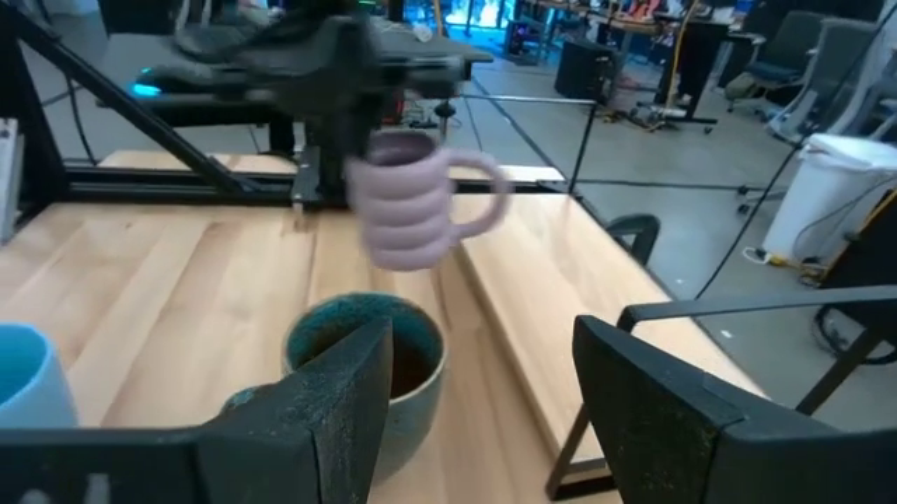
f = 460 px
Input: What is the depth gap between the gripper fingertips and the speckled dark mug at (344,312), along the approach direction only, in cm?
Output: The speckled dark mug at (344,312): 19.0cm.
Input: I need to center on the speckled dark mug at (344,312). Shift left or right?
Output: Confirmed: left.
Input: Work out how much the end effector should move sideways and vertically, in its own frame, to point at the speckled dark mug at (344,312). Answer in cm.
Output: The gripper should go 8.2cm left and 9.5cm down.
